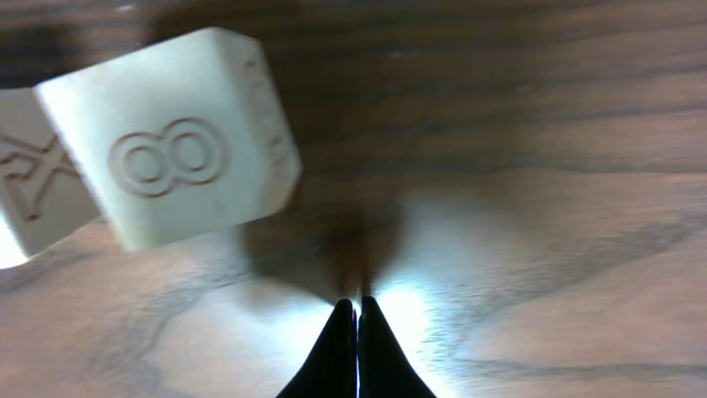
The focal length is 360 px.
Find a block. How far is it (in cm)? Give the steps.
Location: (168, 115)
Endpoints: (142, 50), (203, 233)
Size in the image = sqrt((203 - 142)^2 + (233 - 50)^2) = 193 px
Physical size: about 3.0 cm
Distance from the camera = focal length * physical size / size in the image = 360 * 3.0 / 193 = 5.6 cm
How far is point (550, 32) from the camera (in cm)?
7.8
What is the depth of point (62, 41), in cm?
7.9
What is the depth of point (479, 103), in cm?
8.3
